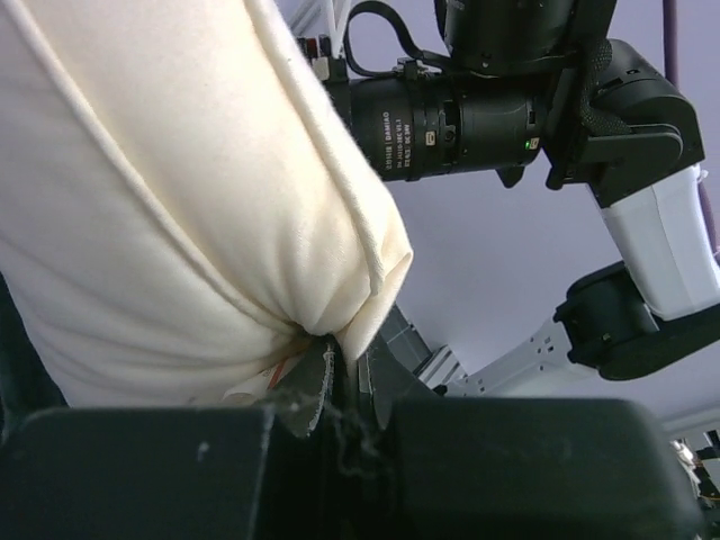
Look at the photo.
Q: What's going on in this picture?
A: A dark gripper is holding a piece of cream-coloured fabric by its edge, while a black and white robot arm is visible behind it.
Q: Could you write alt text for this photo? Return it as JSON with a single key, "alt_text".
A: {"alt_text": "A dark gripper pinching cream-coloured fabric, with a black and white robot arm in the background"}
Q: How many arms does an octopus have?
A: Eight arms
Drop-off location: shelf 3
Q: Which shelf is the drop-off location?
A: Shelf 3
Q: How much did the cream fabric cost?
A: I can't tell its price from the photo.
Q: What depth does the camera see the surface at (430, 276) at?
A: ~34.8 inches
